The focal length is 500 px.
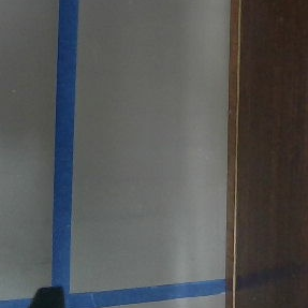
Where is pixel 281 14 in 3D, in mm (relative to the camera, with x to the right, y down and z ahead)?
(60, -66, 229)

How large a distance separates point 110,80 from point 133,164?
49mm

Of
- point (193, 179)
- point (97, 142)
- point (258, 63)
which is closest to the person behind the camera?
point (258, 63)

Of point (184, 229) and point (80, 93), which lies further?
point (184, 229)

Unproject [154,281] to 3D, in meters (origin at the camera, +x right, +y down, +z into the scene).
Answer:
(0.001, 0.076, 0.304)

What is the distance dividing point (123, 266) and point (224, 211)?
0.069 metres

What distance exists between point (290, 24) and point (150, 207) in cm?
13.1

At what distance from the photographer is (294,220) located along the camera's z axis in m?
0.237

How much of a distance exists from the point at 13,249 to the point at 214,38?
0.528 ft

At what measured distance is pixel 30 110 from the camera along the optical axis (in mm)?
261

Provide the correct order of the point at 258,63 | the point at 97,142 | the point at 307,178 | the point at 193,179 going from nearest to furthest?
the point at 307,178 < the point at 258,63 < the point at 97,142 < the point at 193,179

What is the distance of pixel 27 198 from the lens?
10.69 inches

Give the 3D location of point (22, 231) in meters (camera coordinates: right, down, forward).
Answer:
(-0.070, 0.041, 0.275)

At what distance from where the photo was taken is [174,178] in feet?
0.960

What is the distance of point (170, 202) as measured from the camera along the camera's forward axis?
29.5 cm

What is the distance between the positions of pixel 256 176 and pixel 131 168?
7.0 cm

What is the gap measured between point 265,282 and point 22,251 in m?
0.131

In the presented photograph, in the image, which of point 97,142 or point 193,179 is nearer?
point 97,142

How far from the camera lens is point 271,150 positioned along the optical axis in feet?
0.823

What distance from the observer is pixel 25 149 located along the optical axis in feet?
0.871

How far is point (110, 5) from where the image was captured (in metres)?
0.261

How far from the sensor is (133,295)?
0.988 feet

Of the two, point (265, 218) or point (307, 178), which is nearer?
point (307, 178)
